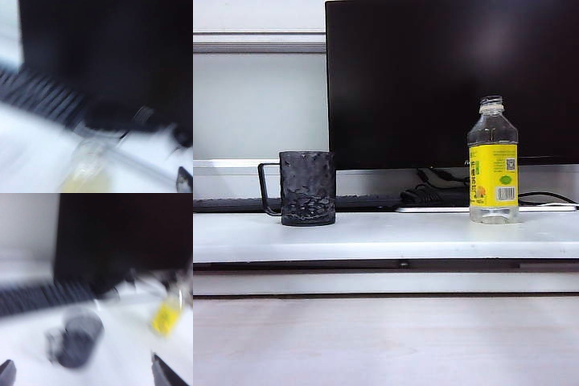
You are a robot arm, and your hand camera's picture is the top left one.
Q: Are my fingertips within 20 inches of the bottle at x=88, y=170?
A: Yes.
